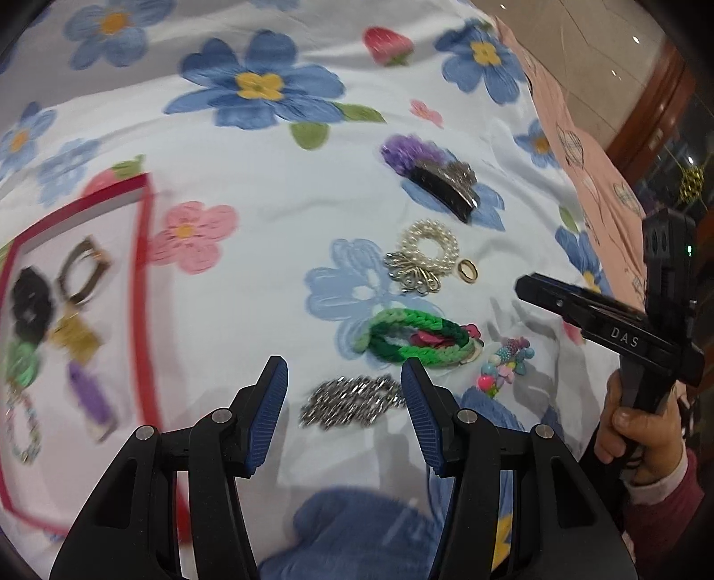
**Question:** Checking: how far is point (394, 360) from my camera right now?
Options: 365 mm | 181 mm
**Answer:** 181 mm

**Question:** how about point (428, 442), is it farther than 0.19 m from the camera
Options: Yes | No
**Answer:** No

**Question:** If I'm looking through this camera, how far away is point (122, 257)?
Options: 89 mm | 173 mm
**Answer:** 173 mm

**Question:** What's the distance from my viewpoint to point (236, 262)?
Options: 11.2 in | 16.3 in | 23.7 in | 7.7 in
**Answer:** 7.7 in

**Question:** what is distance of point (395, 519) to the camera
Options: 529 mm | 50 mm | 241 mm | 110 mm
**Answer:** 110 mm

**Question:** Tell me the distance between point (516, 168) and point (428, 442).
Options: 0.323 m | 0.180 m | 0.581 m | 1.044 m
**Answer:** 0.581 m

